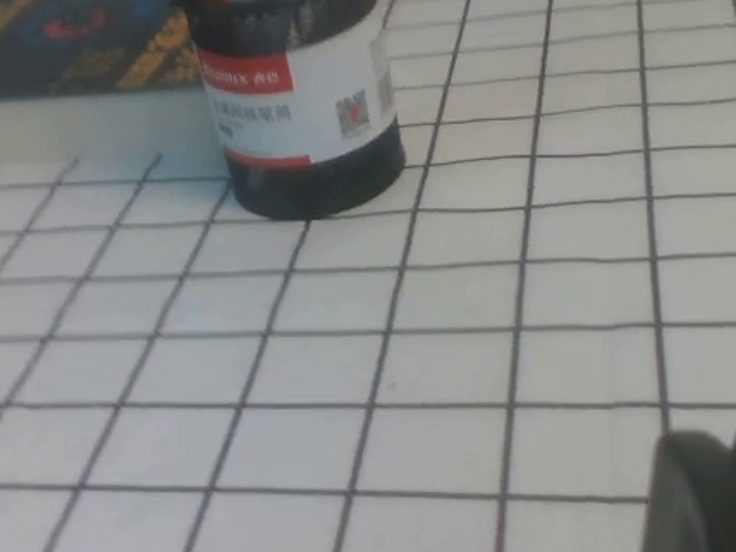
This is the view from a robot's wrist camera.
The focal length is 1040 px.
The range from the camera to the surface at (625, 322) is 37.0cm.
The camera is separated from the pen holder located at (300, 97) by 42.9cm.
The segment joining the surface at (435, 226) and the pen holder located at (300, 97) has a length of 7.8cm.
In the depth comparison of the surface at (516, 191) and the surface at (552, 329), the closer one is the surface at (552, 329).
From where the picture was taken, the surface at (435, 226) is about 44.1cm away.
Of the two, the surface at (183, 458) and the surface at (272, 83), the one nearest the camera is the surface at (183, 458).
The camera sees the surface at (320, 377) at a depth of 37.5cm.
